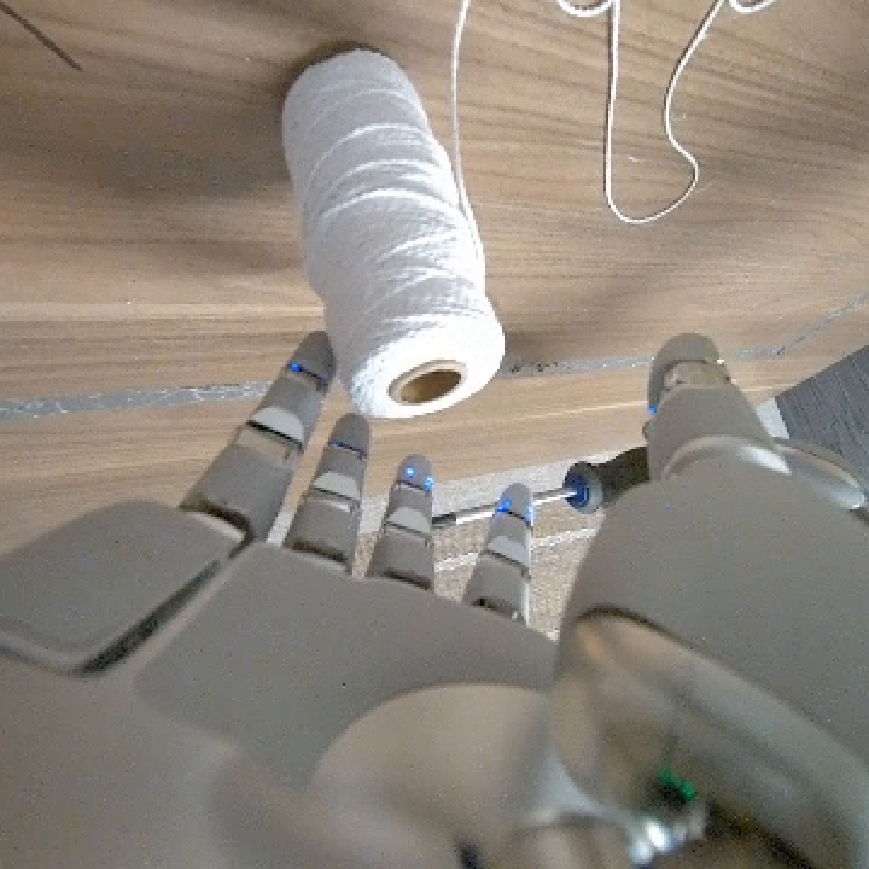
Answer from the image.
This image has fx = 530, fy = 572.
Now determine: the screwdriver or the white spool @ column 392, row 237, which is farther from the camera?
The screwdriver is deeper.
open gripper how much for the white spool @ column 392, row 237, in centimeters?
My estimate is 5.1 cm.
